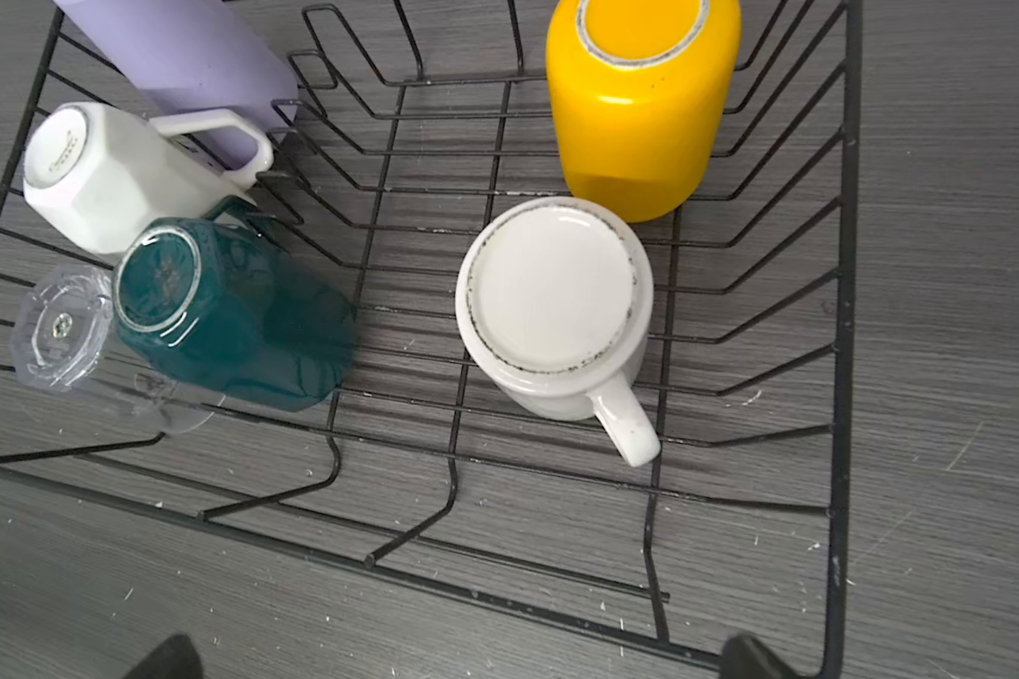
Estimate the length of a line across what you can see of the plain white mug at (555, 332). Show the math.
True size ≈ 7.5 cm
Edge pixels: (461, 338), (647, 328)
Size in pixels = √((647 - 461)² + (338 - 328)²) = 186 px
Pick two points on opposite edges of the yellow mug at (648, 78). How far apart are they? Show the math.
True size ≈ 7.8 cm
Edge pixels: (546, 50), (724, 99)
Size in pixels = √((724 - 546)² + (99 - 50)²) = 185 px
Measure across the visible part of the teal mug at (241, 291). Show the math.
True size ≈ 7.3 cm
Edge pixels: (210, 388), (260, 233)
Size in pixels = √((260 - 210)² + (388 - 233)²) = 163 px
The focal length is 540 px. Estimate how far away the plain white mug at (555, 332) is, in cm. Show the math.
Depth = focal length × true size / size in pixels = 540 × 7.5 / 186 = 21.8 cm
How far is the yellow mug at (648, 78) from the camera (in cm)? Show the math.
Depth = focal length × true size / size in pixels = 540 × 7.8 / 185 = 22.8 cm
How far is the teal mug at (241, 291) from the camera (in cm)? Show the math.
Depth = focal length × true size / size in pixels = 540 × 7.3 / 163 = 24.2 cm
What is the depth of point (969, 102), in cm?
29.6
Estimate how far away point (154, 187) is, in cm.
28.9
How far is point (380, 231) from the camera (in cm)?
37.1
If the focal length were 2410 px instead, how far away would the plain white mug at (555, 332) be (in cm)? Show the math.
Depth = focal length × true size / size in pixels = 2410 × 7.5 / 186 = 97.2 cm
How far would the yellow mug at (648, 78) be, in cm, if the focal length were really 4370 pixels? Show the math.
Depth = focal length × true size / size in pixels = 4370 × 7.8 / 185 = 184.2 cm
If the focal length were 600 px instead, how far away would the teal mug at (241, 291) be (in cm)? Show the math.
Depth = focal length × true size / size in pixels = 600 × 7.3 / 163 = 26.9 cm
